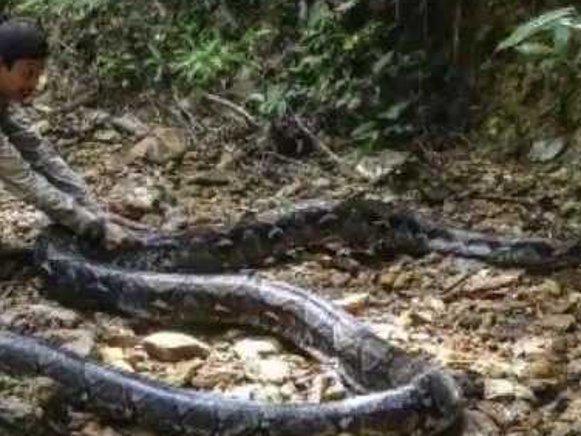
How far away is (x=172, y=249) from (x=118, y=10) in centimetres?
367

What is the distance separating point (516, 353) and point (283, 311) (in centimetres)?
108

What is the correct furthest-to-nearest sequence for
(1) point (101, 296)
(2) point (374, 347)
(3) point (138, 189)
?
(3) point (138, 189), (1) point (101, 296), (2) point (374, 347)

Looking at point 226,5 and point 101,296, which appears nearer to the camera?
point 101,296

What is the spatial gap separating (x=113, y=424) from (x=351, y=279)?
214cm

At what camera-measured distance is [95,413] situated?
5.10 meters

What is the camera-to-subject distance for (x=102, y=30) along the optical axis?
9897 millimetres

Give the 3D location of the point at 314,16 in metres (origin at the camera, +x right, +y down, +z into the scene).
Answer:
(0.17, -1.40, 8.73)

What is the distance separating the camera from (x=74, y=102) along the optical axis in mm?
9472

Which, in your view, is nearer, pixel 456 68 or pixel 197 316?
pixel 197 316

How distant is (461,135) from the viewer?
789 centimetres

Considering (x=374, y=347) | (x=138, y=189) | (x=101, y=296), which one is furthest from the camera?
(x=138, y=189)

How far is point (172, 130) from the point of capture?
8.79 meters

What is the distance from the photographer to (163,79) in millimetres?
9238

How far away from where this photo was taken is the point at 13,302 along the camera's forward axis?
6492mm

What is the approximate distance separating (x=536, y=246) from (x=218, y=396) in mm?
2271

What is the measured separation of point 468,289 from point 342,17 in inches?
111

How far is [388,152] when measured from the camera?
8.02 m

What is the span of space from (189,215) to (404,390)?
318 centimetres

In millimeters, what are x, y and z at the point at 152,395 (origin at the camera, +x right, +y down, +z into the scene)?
(-549, 703, 4963)

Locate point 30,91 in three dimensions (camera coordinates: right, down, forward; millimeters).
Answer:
(-1380, -668, 6547)

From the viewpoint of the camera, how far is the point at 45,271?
6.62 meters

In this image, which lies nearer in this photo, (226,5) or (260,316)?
(260,316)
